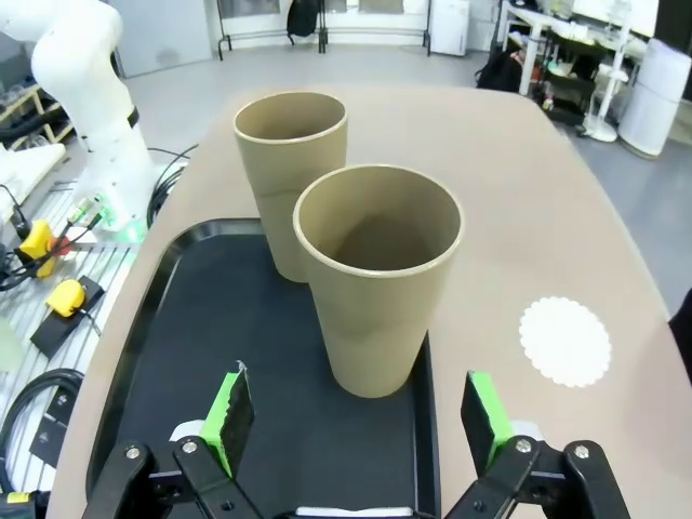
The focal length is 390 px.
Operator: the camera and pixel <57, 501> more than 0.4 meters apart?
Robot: No.
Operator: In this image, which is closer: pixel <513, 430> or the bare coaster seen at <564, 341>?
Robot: Pixel <513, 430>.
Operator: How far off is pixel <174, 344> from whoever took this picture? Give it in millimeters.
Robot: ~323 millimeters.
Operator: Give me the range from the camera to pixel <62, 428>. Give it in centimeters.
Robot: ~38.1 centimeters.
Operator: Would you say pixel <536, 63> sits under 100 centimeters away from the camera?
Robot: No.
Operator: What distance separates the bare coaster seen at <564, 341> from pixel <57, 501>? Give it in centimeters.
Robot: ~46.7 centimeters.
